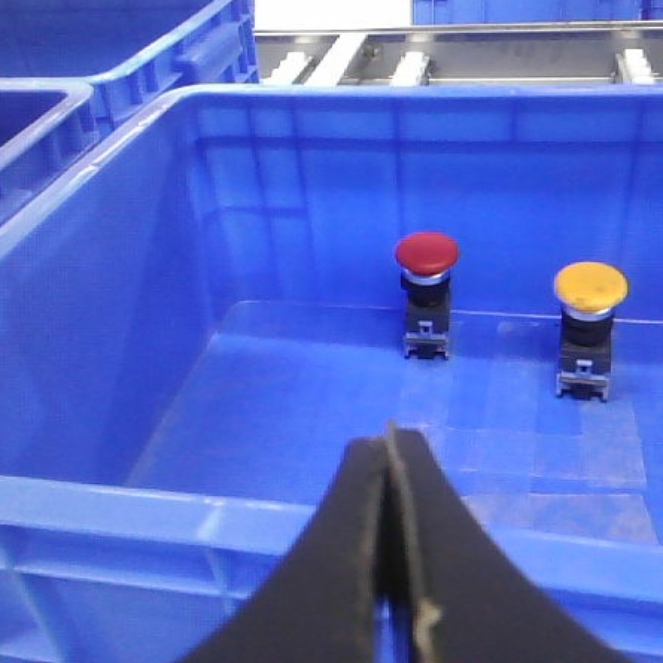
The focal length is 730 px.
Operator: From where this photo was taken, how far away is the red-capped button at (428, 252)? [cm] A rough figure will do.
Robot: It's roughly 41 cm from the lens.
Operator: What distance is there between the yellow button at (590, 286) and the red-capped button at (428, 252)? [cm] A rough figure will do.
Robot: It comes to 9 cm.
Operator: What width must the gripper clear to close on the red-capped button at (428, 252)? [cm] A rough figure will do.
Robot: 4 cm, roughly.
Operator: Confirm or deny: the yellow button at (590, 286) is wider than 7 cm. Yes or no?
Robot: no
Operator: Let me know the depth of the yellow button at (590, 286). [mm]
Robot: 379 mm.
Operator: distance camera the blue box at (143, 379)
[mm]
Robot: It's 395 mm away.
